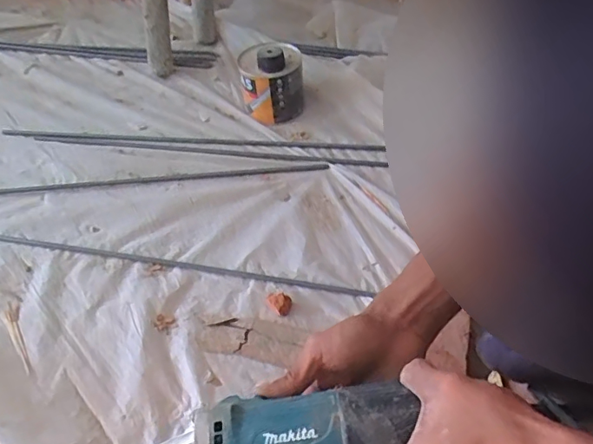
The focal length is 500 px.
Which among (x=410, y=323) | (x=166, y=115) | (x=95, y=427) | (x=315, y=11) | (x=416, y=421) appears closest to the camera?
(x=416, y=421)

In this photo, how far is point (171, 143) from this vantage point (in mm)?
790

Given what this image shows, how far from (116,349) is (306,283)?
0.735 feet

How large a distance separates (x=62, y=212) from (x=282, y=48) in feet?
1.31

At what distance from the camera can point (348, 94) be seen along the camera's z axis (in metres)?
0.82

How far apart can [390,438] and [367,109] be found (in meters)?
0.58

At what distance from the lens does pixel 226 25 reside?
98.1cm

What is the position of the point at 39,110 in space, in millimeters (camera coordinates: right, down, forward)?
(-444, -193, 872)

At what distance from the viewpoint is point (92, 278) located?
0.63m

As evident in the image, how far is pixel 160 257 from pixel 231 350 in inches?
6.72

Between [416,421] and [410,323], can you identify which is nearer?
[416,421]

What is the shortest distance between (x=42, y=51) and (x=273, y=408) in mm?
983

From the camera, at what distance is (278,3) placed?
3.549 ft

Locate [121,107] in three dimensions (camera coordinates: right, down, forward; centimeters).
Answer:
(-30.1, -19.9, 86.8)

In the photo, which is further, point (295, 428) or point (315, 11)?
point (315, 11)

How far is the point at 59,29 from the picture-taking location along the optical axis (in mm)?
1070

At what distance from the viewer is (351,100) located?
810mm

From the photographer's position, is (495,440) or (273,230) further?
(273,230)

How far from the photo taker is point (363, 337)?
369 millimetres

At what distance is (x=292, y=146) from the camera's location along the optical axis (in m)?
0.77

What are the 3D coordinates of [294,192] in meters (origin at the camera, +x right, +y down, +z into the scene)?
(-0.002, -0.042, 0.699)

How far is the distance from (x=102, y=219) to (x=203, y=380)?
0.29m

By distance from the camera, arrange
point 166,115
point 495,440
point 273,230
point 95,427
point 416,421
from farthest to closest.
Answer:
point 166,115
point 273,230
point 95,427
point 416,421
point 495,440
